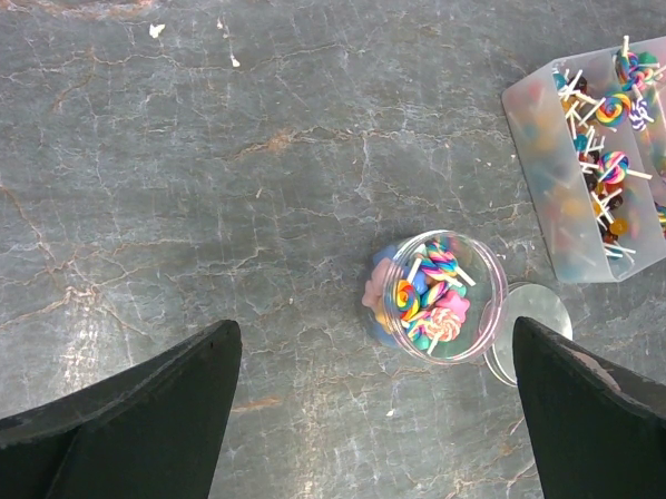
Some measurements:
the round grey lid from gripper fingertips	26.3 centimetres
